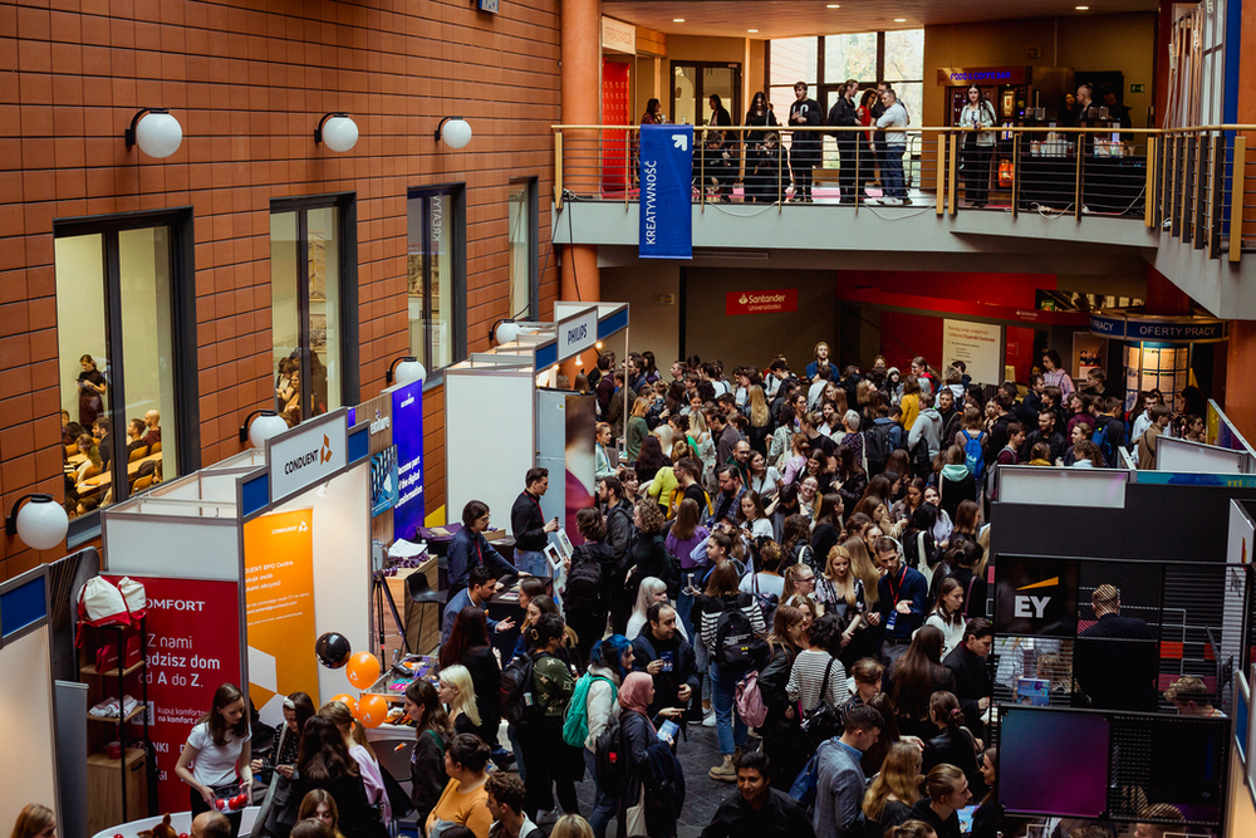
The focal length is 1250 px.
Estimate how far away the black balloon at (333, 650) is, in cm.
804.7
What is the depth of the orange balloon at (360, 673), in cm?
801.6
